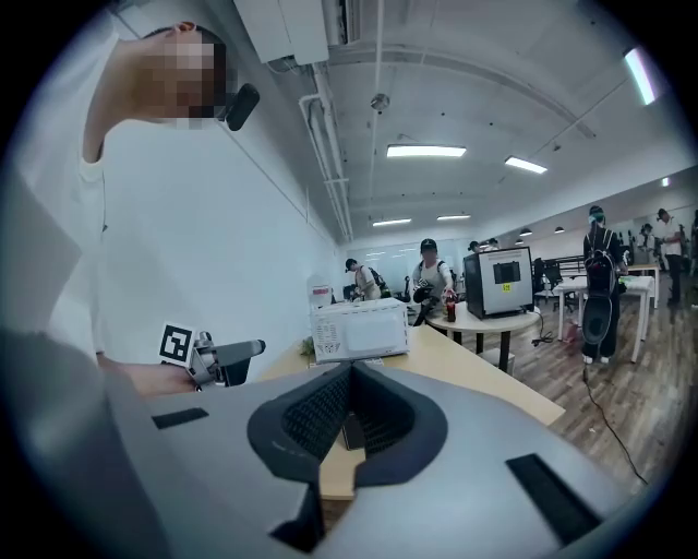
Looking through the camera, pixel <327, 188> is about 258 centimetres away.
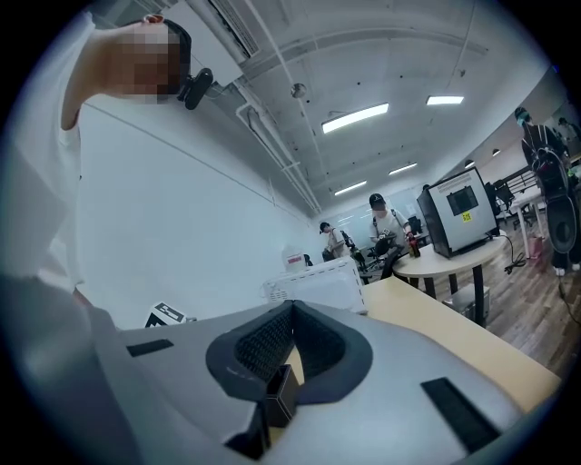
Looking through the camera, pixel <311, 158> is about 386 centimetres away.
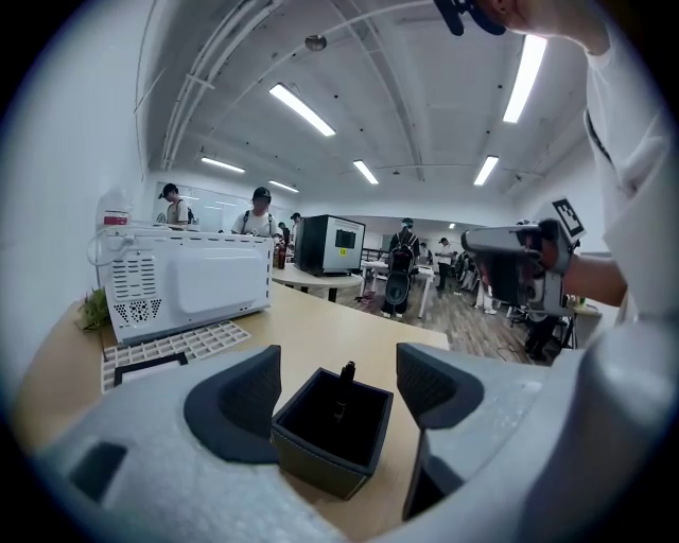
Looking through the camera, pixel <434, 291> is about 423 centimetres away.
